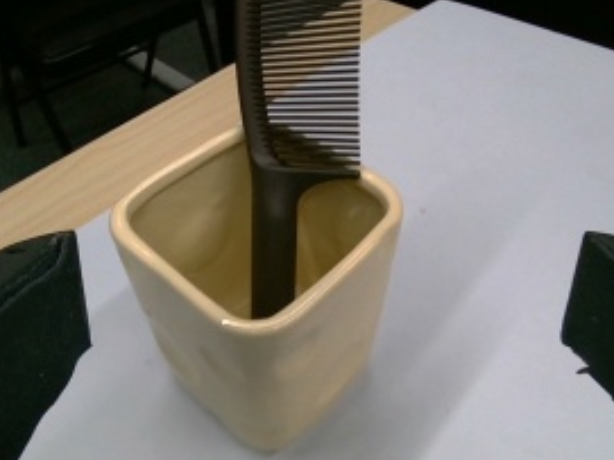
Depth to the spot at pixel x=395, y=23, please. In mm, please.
498
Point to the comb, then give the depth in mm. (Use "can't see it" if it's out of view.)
x=302, y=78, 183 millimeters
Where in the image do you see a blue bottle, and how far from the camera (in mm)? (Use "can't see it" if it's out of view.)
can't see it
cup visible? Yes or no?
yes
